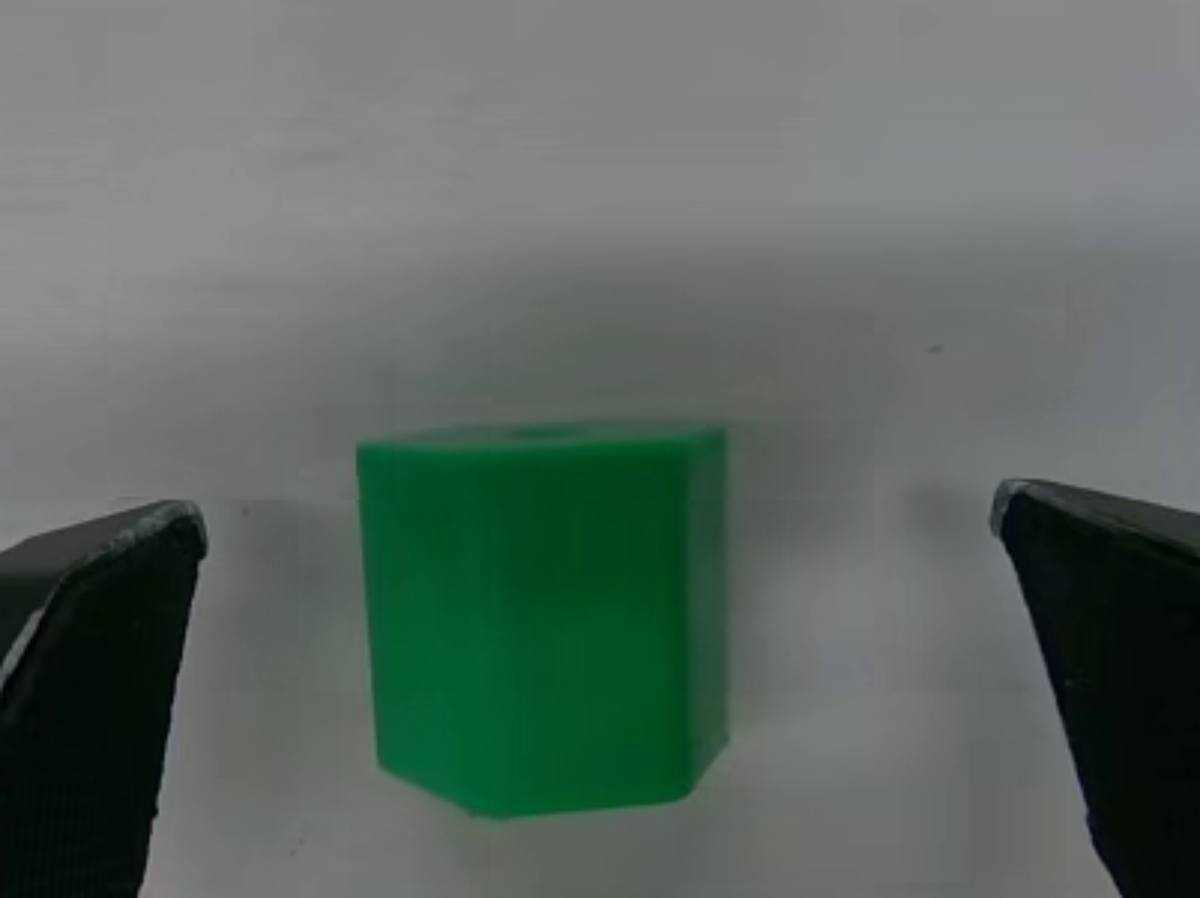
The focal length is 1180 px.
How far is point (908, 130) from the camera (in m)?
0.114
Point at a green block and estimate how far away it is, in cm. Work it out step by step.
Pixel: (546, 612)
Edge pixels: (541, 430), (560, 813)
Size in the image = sqrt((560 - 541)^2 + (813 - 430)^2) = 383 px
Actual size: about 2.9 cm
Distance from the camera = focal length * actual size / size in the image = 1180 * 2.9 / 383 = 8.9 cm
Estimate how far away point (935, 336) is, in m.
0.115
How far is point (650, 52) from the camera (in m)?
0.111
